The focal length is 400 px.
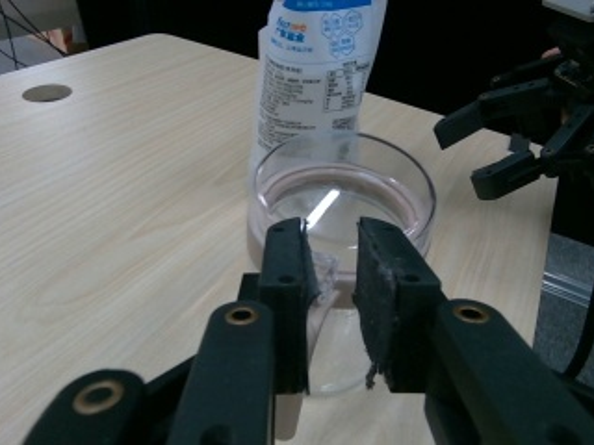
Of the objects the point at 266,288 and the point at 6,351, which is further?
the point at 6,351

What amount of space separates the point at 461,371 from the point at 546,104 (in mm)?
293

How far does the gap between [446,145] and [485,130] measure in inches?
5.71

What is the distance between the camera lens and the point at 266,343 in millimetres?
64

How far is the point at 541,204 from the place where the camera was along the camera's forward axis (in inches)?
13.83

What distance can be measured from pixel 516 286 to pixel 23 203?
14.23 inches

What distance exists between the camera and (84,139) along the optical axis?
0.372 metres

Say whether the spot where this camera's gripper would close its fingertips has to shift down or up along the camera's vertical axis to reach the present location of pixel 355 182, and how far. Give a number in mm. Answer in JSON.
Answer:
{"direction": "up", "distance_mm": 27}

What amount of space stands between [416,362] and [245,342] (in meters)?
0.037

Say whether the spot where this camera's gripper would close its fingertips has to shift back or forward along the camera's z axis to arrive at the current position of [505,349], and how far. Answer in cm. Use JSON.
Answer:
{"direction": "back", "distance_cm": 5.2}

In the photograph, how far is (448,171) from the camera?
15.03 inches

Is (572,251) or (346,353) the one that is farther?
(572,251)

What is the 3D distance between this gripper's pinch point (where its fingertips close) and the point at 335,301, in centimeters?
3.5

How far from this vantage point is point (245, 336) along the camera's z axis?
66 mm

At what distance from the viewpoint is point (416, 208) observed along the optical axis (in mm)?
179

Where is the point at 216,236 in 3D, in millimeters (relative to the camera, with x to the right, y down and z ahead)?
(-58, 10, 290)

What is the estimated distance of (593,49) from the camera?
237mm

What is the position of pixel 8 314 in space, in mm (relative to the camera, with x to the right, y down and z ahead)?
(-164, 52, 228)

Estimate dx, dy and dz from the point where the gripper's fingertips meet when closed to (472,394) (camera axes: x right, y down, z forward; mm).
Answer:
(15, 17, -57)

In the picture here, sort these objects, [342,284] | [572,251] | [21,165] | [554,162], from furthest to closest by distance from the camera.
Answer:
[572,251]
[21,165]
[554,162]
[342,284]

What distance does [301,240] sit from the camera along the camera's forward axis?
0.103 metres

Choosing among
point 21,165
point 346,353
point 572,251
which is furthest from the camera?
point 572,251

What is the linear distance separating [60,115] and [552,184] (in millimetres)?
482

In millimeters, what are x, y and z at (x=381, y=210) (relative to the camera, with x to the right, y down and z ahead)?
(40, -6, 189)

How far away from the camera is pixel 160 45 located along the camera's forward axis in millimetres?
579

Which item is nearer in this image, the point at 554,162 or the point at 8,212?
the point at 554,162

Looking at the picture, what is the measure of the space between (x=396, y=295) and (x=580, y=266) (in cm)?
126.6
